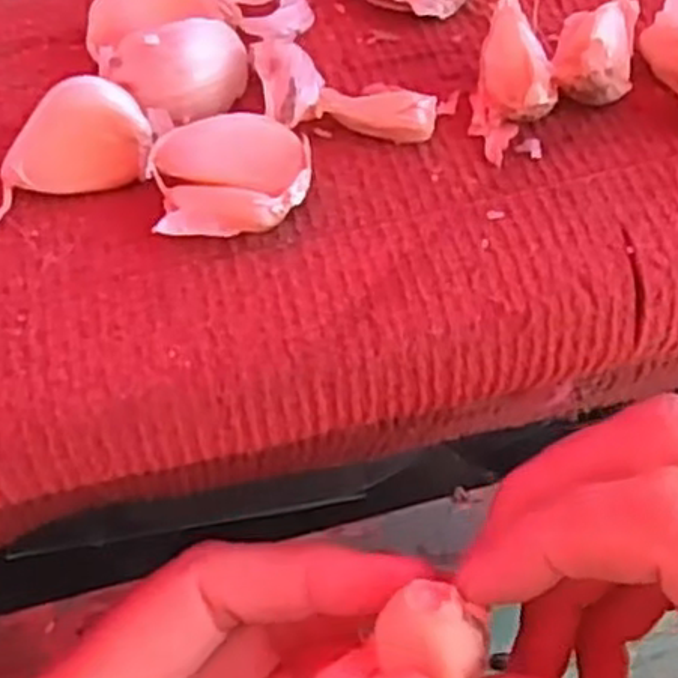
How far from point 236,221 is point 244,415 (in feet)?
0.126

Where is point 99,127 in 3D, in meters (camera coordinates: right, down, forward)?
(-0.050, -0.044, 0.201)

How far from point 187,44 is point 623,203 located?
3.99 inches

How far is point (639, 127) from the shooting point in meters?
0.215

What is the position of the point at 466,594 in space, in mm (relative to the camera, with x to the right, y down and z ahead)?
(25, 50, 186)

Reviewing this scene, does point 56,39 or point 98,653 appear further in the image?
point 56,39

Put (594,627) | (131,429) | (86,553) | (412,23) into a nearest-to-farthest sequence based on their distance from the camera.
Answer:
(131,429) < (594,627) < (412,23) < (86,553)

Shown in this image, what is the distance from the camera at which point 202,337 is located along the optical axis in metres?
0.185

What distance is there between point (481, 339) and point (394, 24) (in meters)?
0.096

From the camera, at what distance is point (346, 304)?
0.618ft

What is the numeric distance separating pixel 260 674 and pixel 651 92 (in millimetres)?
163

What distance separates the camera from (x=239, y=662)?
0.216 m

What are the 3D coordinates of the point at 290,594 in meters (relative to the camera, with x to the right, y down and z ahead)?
(-0.010, 0.053, 0.200)

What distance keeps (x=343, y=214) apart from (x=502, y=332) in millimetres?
42

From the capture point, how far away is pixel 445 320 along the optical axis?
0.188 m

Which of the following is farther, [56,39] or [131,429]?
[56,39]

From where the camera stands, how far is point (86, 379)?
181 mm

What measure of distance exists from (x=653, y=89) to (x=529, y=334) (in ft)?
0.243

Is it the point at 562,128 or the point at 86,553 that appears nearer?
the point at 562,128

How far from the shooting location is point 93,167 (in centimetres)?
20.3

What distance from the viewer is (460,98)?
220 mm

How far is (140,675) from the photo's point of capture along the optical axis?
19.4cm

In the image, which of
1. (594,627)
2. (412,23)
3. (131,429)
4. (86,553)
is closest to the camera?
(131,429)
